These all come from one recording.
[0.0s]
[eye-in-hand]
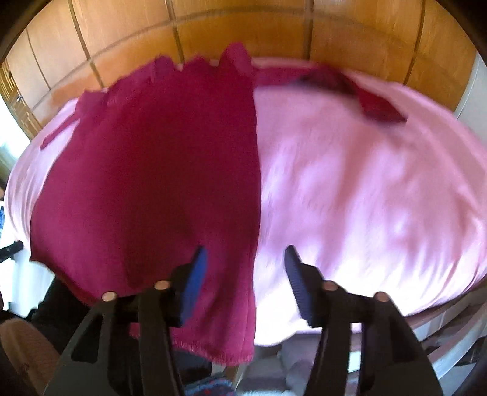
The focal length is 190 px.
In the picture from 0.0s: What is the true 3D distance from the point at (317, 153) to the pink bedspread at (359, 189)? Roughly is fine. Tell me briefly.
My estimate is 7 centimeters.
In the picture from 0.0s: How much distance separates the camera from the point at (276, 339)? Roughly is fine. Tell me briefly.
Somewhere near 15 centimeters.
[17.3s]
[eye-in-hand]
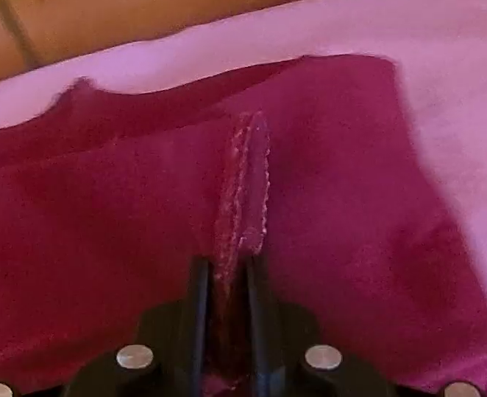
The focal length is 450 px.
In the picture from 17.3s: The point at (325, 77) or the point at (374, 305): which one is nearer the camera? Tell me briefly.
The point at (374, 305) is nearer.
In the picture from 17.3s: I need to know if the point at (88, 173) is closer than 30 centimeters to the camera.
Yes.
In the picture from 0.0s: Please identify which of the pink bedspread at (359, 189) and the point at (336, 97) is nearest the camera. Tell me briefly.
the pink bedspread at (359, 189)
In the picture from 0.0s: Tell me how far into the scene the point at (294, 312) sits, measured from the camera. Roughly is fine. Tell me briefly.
Estimated at 15 centimeters.
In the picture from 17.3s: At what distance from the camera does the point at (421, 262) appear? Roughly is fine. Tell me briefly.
Roughly 13 centimeters.
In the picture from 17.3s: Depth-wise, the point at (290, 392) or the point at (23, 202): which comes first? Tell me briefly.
The closer one is the point at (290, 392).
